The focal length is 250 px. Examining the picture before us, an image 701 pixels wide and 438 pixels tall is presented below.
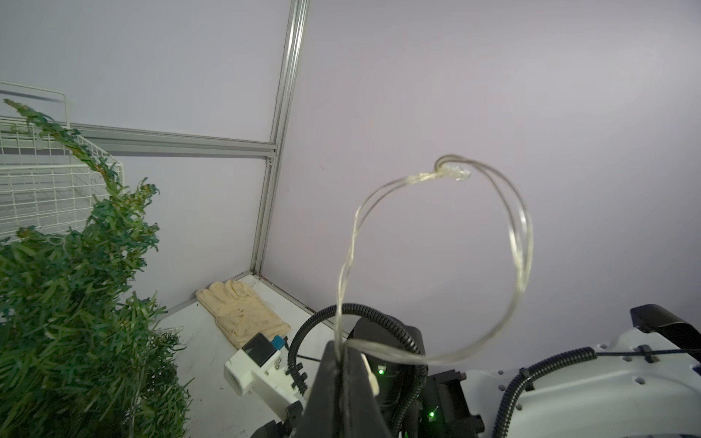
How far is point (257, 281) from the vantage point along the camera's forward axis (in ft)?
2.572

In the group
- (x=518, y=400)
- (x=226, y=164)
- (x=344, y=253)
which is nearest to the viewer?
(x=518, y=400)

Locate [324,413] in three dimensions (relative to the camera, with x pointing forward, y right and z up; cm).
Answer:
(6.1, -0.5, -4.6)

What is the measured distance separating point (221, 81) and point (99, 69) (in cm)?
20.6

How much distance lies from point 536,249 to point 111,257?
2.135 ft

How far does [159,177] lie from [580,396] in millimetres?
673

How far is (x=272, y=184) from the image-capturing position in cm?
76.5

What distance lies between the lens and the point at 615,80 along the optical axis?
0.417 m

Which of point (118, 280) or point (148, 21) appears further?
point (148, 21)

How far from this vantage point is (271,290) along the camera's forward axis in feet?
2.521

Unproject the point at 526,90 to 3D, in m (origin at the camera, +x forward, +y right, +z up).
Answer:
(0.471, 0.348, 0.225)

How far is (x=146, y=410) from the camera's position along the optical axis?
191 millimetres

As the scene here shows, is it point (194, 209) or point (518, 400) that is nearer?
point (518, 400)

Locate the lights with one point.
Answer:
(520, 242)

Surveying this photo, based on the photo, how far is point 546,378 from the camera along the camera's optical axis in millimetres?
231

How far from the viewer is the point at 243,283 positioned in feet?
2.408

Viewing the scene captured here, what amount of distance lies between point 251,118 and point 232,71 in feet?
0.361

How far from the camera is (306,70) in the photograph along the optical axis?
2.162 ft
